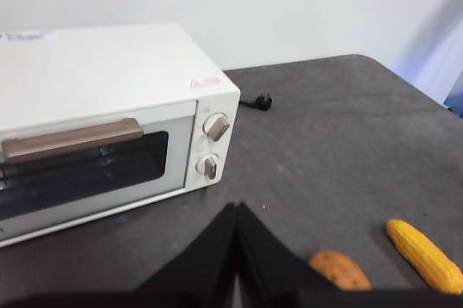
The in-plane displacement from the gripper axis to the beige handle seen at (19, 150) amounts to 0.207 metres to the left and 0.072 metres down.
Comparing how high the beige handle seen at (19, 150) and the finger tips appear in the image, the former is higher.
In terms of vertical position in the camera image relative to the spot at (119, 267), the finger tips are further up.
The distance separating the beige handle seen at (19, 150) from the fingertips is 0.326 metres.
